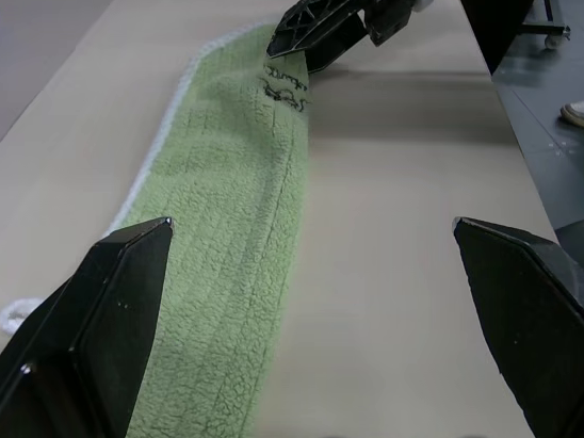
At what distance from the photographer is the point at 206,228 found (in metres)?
0.242

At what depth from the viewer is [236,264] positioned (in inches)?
8.87

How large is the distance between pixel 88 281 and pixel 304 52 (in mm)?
272

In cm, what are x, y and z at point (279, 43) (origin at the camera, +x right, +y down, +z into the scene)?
(-0.9, -12.4, 29.5)

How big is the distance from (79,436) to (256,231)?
178 millimetres

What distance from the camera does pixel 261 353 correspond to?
194mm

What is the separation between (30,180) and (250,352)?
0.704ft

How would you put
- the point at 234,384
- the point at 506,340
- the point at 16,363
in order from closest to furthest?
the point at 16,363 < the point at 506,340 < the point at 234,384

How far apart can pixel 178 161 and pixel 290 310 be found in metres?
0.132

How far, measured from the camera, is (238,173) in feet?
0.876

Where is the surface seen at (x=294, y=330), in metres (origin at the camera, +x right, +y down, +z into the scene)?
(0.001, 0.053, 0.201)

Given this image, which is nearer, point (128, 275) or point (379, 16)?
point (128, 275)

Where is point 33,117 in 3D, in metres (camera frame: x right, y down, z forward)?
(-0.219, -0.086, 0.347)

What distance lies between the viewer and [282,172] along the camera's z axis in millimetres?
265

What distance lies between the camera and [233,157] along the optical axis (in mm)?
276

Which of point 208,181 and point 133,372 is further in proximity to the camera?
point 208,181

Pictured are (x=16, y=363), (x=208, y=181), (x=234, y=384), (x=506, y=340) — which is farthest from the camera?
(x=208, y=181)

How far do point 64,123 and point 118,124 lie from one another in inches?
2.09

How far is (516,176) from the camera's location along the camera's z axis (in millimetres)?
261

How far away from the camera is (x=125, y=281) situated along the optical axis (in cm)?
7.2

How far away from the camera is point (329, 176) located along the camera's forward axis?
0.865 feet

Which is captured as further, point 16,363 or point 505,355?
point 505,355
